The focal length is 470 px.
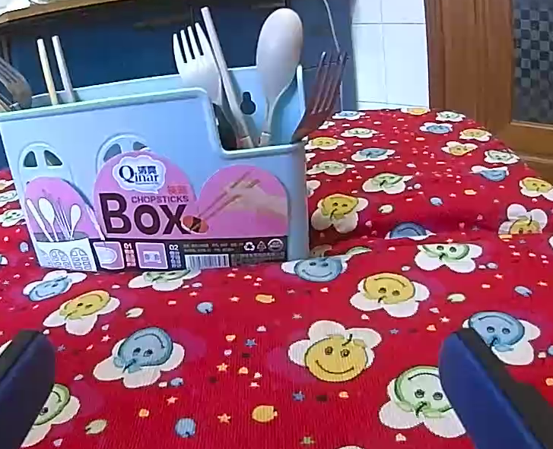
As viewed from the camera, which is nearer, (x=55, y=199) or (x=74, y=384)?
(x=74, y=384)

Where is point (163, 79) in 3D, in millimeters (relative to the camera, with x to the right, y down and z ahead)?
(-73, -95, 288)

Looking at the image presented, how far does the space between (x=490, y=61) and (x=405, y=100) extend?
362mm

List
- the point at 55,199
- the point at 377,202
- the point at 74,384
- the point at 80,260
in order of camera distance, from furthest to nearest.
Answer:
the point at 377,202 > the point at 80,260 > the point at 55,199 > the point at 74,384

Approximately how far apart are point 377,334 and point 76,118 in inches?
7.65

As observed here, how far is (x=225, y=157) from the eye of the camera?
0.807 feet

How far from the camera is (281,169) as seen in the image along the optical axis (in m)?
0.253

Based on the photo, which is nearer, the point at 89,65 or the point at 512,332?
the point at 512,332

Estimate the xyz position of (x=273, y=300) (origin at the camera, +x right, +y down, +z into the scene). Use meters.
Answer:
(-0.001, 0.038, 0.233)

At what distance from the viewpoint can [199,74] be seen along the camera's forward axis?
0.930ft

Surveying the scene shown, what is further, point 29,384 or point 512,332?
point 512,332

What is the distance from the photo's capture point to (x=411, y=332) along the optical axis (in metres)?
0.201

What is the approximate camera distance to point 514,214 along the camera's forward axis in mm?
306

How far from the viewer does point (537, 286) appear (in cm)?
21.6

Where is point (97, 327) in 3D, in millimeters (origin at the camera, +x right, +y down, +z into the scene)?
(-90, 54, 222)

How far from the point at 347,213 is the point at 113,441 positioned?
0.221 metres

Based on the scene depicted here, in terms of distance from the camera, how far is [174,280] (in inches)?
10.32

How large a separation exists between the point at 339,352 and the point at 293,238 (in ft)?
0.307

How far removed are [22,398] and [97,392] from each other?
0.346 ft

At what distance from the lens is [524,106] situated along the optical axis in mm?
1337

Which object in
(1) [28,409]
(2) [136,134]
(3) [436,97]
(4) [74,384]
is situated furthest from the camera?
(3) [436,97]

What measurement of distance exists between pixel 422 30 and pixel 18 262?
1.497m

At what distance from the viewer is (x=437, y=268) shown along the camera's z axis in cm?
24.3
